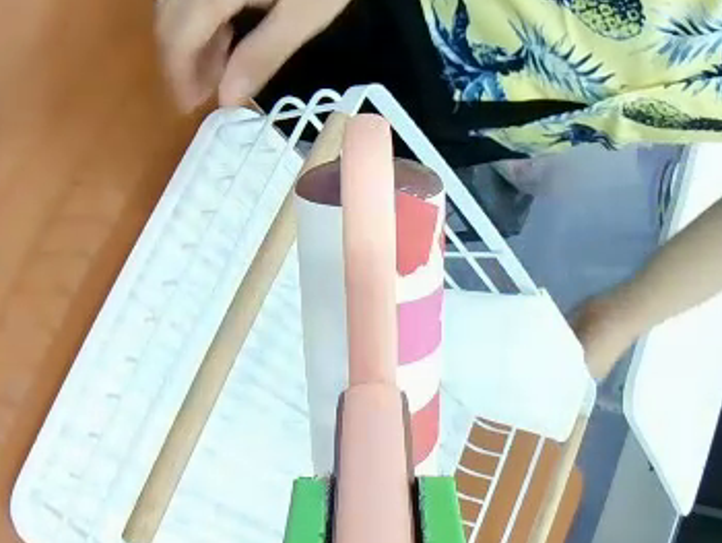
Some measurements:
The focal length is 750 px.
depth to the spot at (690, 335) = 1.263 m
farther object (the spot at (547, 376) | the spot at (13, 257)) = the spot at (547, 376)
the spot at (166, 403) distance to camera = 0.469 m
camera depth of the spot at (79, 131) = 0.422 m
